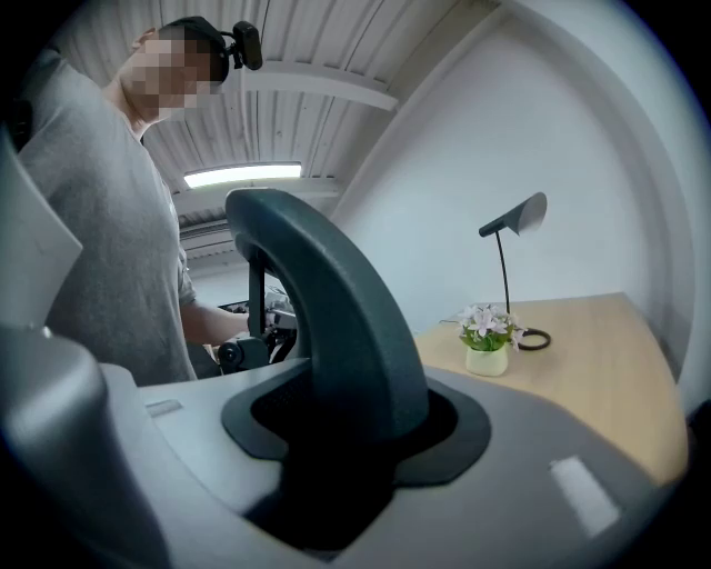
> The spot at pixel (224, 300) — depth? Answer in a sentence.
Relative to the camera, the spot at pixel (224, 300) sits at a depth of 3.84 meters.
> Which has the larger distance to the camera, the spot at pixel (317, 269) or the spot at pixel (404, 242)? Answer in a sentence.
Comparing the spot at pixel (317, 269) with the spot at pixel (404, 242), the object at greater depth is the spot at pixel (404, 242).
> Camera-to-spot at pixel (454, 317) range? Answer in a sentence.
The distance from the camera to the spot at pixel (454, 317) is 0.94 meters.
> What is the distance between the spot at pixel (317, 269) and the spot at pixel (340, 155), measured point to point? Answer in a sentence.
A straight line from the spot at pixel (317, 269) to the spot at pixel (340, 155) would be 2.63 meters long.
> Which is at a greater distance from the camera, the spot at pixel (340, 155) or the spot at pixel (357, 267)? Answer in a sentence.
Of the spot at pixel (340, 155) and the spot at pixel (357, 267), the one sitting further away is the spot at pixel (340, 155).
